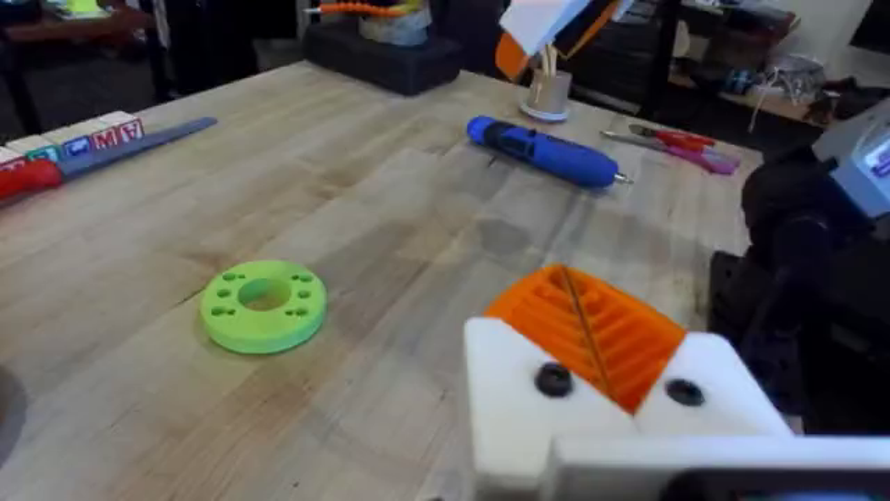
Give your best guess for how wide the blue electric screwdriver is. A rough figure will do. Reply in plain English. 4 cm wide.
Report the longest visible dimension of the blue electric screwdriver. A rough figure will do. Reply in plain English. It comes to about 22 cm.
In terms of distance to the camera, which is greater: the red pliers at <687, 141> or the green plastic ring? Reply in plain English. I'd go with the red pliers.
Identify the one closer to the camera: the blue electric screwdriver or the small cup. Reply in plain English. The blue electric screwdriver is the nearer one.
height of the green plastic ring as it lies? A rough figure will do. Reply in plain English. It's 2 cm tall.
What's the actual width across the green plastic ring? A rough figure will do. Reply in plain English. Looks like 9 cm.
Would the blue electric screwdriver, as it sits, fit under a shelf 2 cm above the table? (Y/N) N
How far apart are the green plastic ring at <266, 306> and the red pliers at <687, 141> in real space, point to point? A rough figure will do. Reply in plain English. That's roughly 70 cm.
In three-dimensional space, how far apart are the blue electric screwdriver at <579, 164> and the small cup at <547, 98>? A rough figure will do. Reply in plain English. Straight line: 22 cm.
